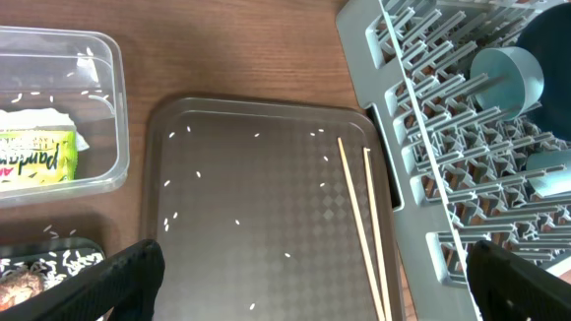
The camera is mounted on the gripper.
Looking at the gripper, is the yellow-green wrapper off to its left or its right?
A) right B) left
B
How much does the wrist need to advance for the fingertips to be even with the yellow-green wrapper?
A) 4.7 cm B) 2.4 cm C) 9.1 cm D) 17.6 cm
D
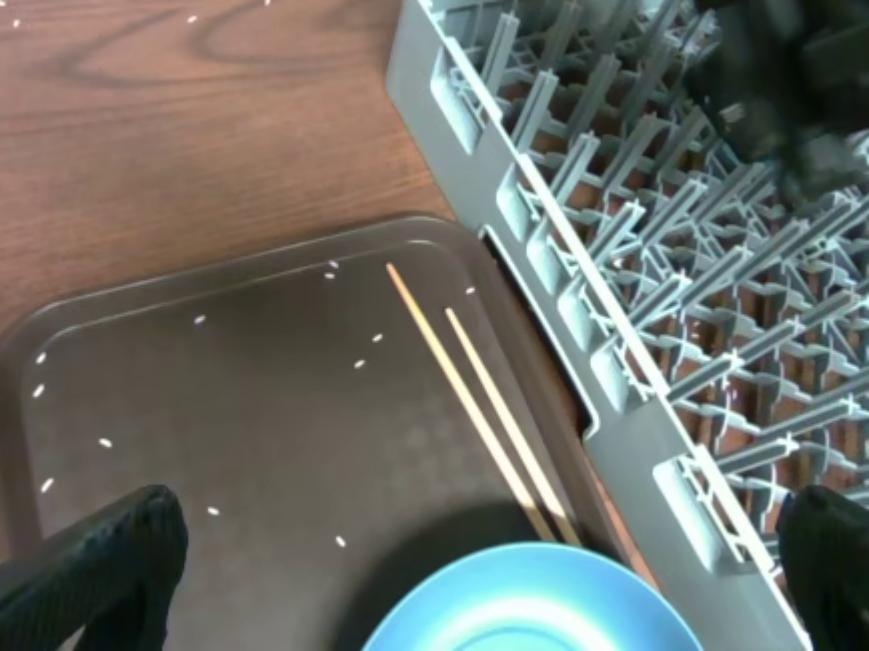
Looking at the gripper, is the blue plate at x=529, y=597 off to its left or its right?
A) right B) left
A
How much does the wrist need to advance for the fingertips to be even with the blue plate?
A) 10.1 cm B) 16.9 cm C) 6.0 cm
B
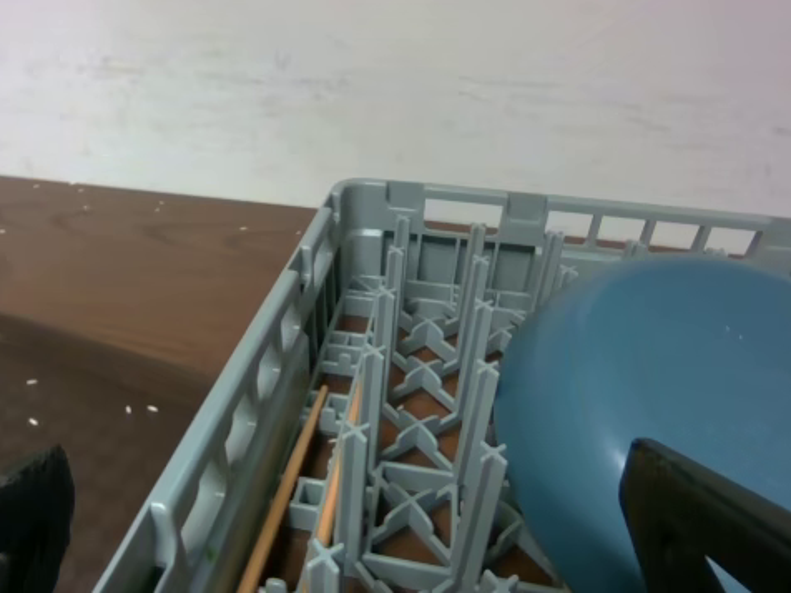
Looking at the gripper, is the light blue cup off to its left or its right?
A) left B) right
B
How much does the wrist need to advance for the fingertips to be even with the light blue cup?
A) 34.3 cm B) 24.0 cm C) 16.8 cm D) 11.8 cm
D
